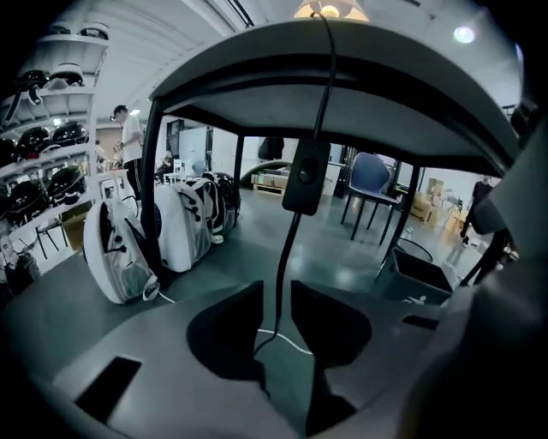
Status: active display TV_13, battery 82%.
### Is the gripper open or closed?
Partly open.

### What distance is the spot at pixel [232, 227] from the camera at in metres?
1.01 metres

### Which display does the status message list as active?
The active display is TV_13.

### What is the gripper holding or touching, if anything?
The gripper isn't clearly holding anything, though a dark cable hangs down in front of it.

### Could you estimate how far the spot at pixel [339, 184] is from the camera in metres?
2.82 metres

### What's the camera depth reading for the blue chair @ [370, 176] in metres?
1.14 metres

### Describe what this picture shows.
A wide-angle view from a gripper looks under a table with a hanging cable into a large room with shelves of helmet-like items, white and black bags on the floor, a blue chair and people in the background.

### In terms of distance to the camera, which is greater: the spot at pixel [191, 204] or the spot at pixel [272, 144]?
The spot at pixel [272, 144]

